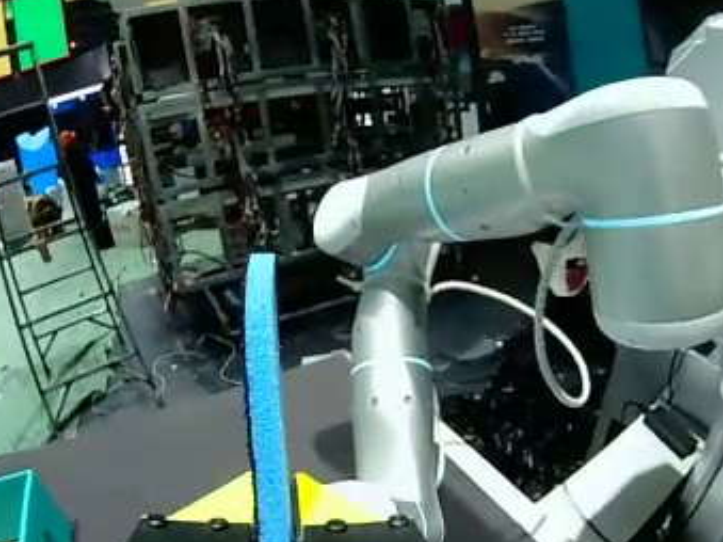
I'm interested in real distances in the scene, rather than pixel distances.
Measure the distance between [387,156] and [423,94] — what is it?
454 millimetres

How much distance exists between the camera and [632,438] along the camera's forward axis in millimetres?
907

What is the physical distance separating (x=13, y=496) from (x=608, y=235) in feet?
2.550

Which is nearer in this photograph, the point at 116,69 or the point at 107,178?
the point at 116,69

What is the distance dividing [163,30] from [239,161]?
0.749 meters

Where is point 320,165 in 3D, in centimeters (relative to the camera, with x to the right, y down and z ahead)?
(-20.2, -55.4, 231.7)

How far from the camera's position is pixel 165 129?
196.7 centimetres

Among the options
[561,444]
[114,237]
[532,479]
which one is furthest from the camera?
[114,237]

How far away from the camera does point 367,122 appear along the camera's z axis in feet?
7.932

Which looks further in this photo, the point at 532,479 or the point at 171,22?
the point at 171,22

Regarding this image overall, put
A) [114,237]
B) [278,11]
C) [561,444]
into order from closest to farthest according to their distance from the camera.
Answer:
1. [561,444]
2. [278,11]
3. [114,237]

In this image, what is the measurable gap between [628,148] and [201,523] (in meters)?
0.286

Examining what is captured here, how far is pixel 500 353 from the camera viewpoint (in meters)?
2.171

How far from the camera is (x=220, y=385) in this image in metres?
2.235

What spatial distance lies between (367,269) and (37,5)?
21.577ft

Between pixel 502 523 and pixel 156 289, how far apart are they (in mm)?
3551

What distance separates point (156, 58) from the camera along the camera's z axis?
1753 millimetres

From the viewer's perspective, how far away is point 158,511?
22.77 inches

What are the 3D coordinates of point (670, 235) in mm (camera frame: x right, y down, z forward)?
(196, -27, 236)

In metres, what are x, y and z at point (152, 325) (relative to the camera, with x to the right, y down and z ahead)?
(-1.463, 0.369, 2.921)

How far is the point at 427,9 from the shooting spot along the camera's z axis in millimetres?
2329

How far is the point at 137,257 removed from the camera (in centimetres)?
423.3

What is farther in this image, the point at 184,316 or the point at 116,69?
the point at 184,316
